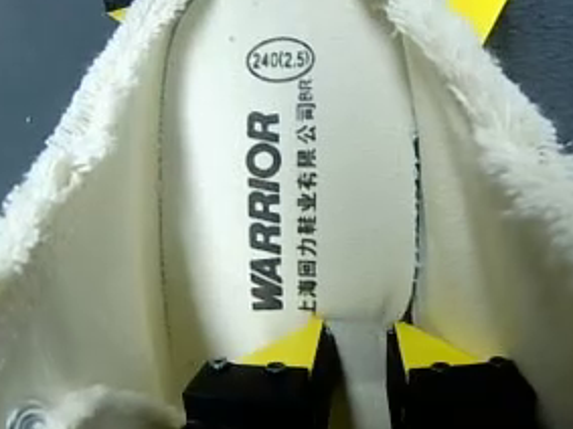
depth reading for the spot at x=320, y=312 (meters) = 0.11
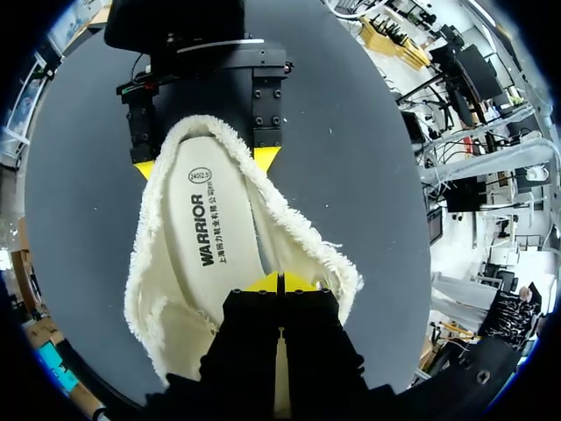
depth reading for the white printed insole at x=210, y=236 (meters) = 0.12
